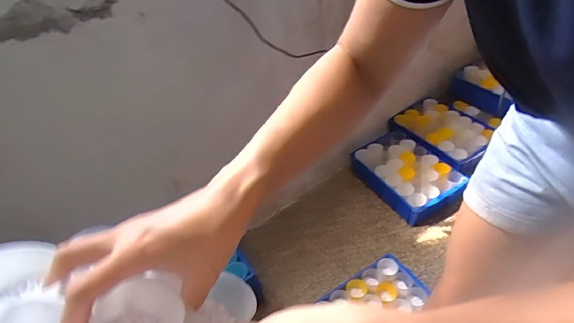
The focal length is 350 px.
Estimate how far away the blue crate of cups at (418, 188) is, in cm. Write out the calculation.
Edge pixels: (373, 140), (446, 208)
Actual size ≈ 40.8 cm
Apparent size = √((446 − 373)² + (208 − 140)²) = 100 px
Distance = focal length × actual size ÷ apparent size = 350 × 40.8 ÷ 100 = 142.8 cm
